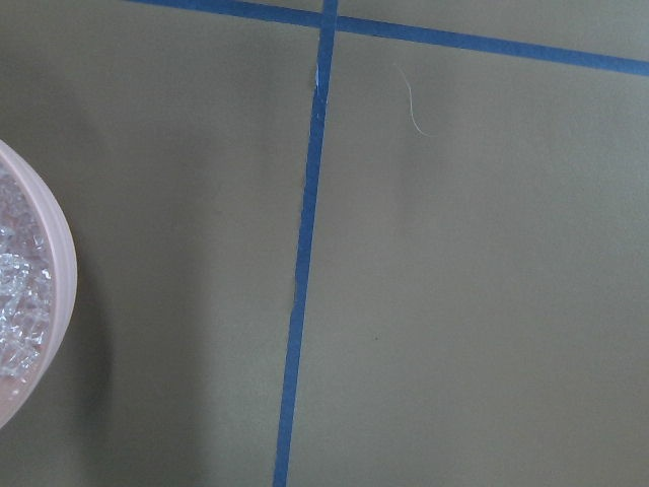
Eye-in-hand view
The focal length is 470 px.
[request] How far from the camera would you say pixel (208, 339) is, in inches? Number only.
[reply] 13.4
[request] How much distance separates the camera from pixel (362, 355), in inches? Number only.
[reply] 13.8
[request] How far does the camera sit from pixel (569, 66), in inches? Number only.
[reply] 13.5
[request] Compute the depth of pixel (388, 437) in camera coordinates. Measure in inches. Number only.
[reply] 14.1
